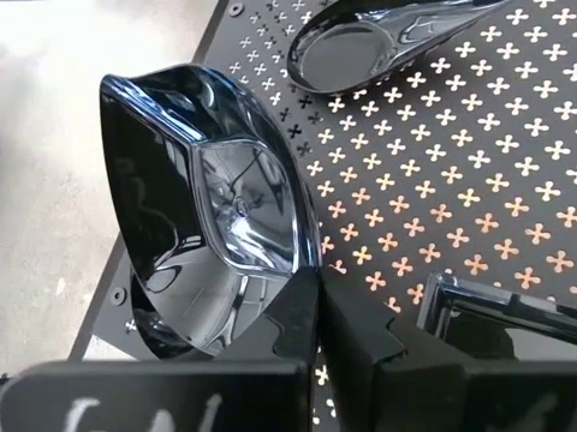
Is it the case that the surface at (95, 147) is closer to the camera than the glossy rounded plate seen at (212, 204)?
nope

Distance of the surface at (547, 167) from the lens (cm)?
13.0 cm

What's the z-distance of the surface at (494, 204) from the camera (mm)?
133 mm

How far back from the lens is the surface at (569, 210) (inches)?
4.9 in

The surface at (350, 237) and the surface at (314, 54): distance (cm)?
8.8 cm

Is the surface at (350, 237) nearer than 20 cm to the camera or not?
yep

